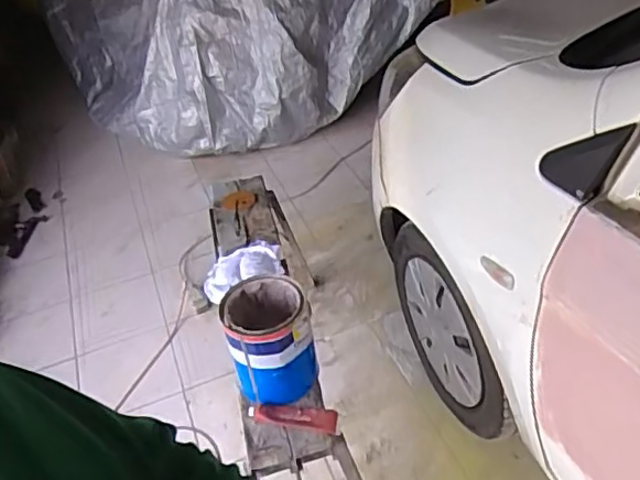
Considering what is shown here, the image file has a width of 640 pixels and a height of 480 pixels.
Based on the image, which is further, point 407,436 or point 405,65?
point 407,436

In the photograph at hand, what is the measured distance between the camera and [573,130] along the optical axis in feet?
3.049

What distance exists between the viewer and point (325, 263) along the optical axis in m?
2.487

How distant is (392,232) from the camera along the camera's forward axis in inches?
73.09

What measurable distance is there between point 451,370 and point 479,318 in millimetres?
422

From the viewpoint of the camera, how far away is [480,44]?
1.430m

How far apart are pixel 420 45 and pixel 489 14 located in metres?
0.251

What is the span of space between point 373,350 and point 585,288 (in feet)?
3.762

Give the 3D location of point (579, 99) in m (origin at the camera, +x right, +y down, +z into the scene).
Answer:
(0.370, -0.200, 0.919)

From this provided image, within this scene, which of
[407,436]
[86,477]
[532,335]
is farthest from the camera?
[407,436]

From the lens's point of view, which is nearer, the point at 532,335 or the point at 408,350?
the point at 532,335

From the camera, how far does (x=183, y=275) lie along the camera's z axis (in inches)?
100.84

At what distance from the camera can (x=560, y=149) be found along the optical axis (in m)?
0.962

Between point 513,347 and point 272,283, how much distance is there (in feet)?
1.578

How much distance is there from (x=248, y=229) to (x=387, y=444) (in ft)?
2.342

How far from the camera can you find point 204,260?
2.616 metres

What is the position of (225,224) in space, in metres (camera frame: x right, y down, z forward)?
(-0.285, -0.048, 1.925)

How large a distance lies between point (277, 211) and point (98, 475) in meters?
1.757

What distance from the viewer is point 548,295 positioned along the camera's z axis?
1032mm

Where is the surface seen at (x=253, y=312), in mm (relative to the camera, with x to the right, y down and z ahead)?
(-135, 147, 1309)

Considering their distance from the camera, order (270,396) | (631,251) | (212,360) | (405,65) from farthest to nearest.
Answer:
(212,360)
(405,65)
(270,396)
(631,251)

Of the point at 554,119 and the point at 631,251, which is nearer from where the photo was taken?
the point at 631,251

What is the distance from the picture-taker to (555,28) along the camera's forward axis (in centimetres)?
157.8
